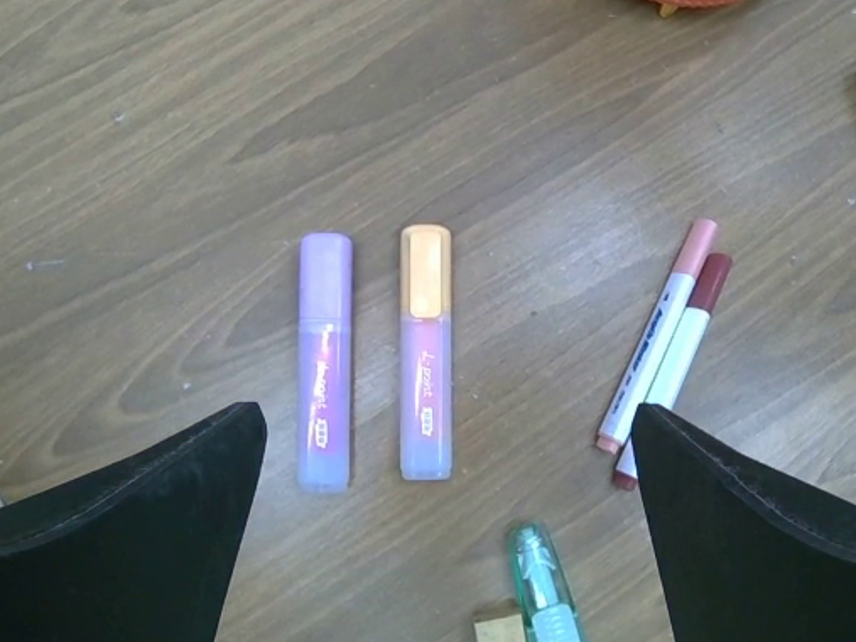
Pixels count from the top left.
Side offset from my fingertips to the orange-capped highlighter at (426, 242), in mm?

Maybe 15 mm to the left.

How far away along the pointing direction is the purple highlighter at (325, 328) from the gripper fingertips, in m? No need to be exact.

That'd be 0.11 m.

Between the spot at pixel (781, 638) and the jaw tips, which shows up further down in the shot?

The spot at pixel (781, 638) is further down in the shot.

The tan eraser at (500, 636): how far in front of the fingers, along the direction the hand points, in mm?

Approximately 5 mm.

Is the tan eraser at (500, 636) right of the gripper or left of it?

The tan eraser at (500, 636)? right.

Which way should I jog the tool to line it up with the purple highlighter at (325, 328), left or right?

From what I can see, left.

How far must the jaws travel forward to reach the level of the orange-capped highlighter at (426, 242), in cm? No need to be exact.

About 15 cm along the axis.

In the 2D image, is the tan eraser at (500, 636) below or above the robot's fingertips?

In the 2D image, the tan eraser at (500, 636) is below the robot's fingertips.

